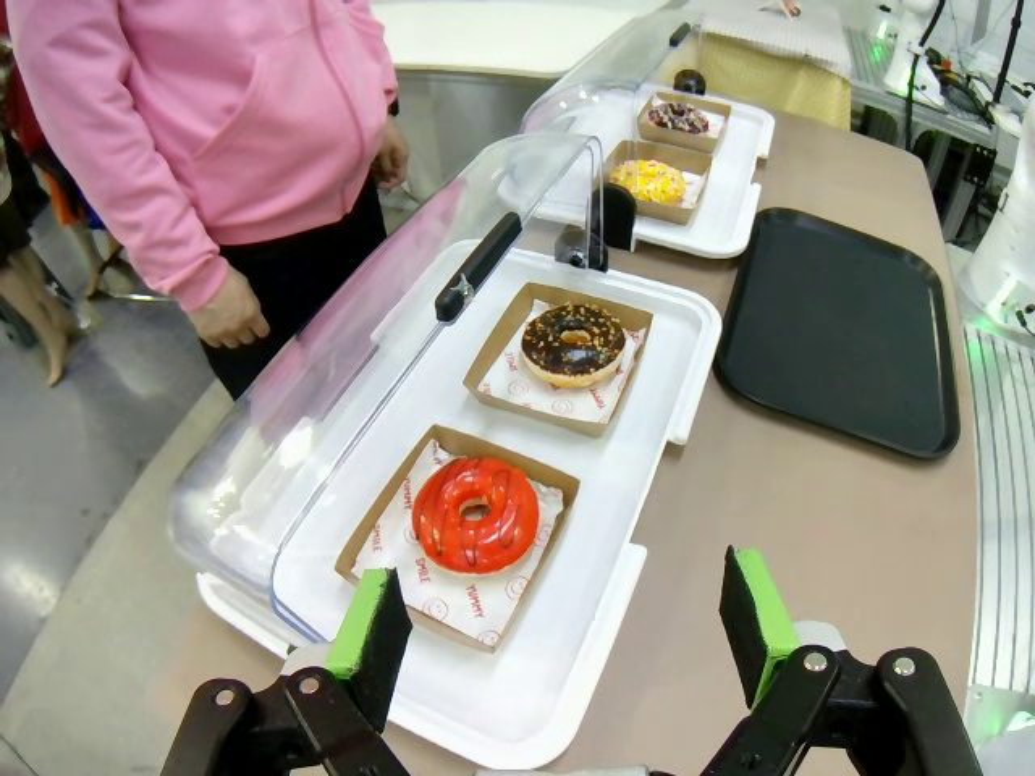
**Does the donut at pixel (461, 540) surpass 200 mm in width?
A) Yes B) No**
B

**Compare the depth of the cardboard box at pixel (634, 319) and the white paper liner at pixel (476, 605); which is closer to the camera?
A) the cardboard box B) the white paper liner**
B

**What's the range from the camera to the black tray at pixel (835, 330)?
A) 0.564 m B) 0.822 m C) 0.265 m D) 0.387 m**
A

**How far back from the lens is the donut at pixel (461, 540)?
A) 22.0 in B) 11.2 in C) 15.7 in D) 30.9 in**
C

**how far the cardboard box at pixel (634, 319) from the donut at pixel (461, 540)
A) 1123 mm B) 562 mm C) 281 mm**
C

